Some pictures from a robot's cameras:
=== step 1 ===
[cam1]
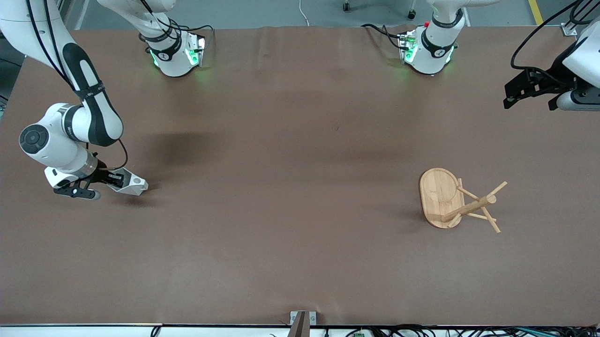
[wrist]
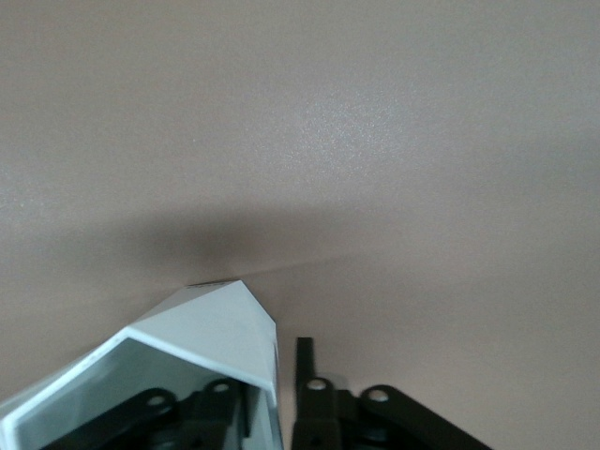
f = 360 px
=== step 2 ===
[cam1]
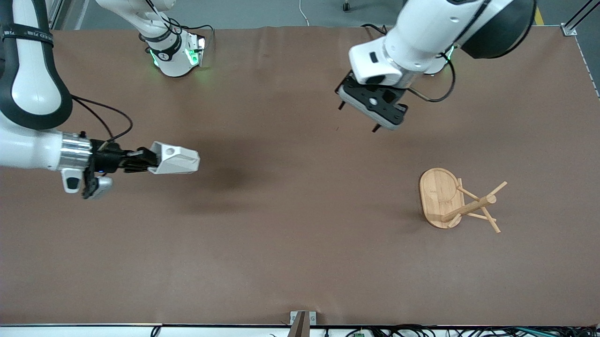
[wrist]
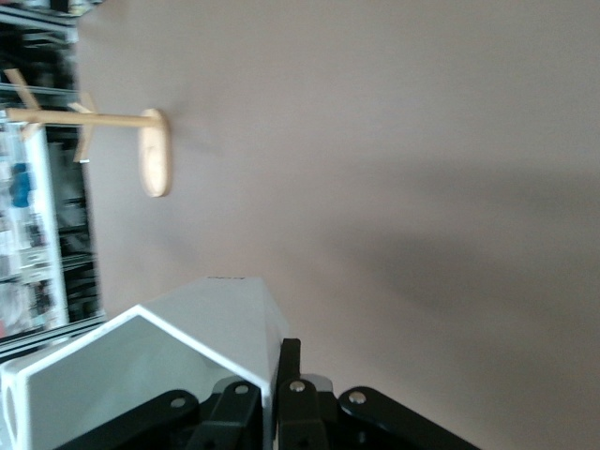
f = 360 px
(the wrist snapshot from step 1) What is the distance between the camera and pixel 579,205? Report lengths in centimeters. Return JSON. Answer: {"result_cm": 19.6}
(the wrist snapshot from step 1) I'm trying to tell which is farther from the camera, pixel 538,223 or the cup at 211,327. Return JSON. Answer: {"result": "pixel 538,223"}
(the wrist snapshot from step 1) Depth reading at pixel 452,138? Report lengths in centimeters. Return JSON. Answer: {"result_cm": 19.0}
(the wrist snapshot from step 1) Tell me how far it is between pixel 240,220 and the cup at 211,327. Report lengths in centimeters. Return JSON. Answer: {"result_cm": 6.9}
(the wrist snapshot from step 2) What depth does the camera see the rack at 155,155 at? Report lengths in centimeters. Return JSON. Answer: {"result_cm": 93.2}
